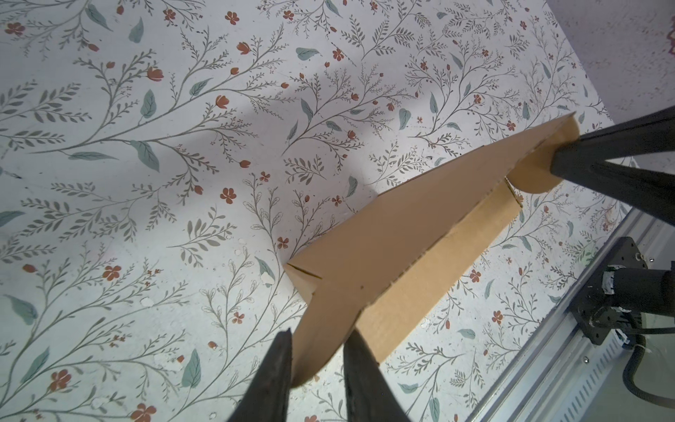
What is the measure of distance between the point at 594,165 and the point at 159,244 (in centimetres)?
33.5

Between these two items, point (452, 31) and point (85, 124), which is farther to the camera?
point (452, 31)

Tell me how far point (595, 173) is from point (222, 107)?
0.316 metres

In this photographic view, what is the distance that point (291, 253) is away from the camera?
275mm

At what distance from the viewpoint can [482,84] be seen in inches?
15.44

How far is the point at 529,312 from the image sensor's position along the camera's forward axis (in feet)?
1.164

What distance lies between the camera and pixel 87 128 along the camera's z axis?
24.2 centimetres

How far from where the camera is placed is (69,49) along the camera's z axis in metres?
0.248

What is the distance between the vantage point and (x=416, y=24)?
1.222 ft

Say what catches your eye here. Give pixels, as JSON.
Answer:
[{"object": "paper box", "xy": [402, 255]}]

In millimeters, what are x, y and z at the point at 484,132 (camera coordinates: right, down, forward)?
(262, -115, 378)

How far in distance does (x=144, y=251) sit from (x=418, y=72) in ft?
1.380

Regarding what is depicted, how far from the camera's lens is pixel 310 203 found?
0.289m

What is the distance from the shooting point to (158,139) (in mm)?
257

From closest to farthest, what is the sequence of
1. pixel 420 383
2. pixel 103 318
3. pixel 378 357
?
1. pixel 378 357
2. pixel 103 318
3. pixel 420 383

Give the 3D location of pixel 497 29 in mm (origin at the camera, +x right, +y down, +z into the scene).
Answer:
(319, -301, 424)

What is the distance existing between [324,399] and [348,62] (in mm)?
397

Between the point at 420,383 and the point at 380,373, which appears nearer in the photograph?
the point at 380,373
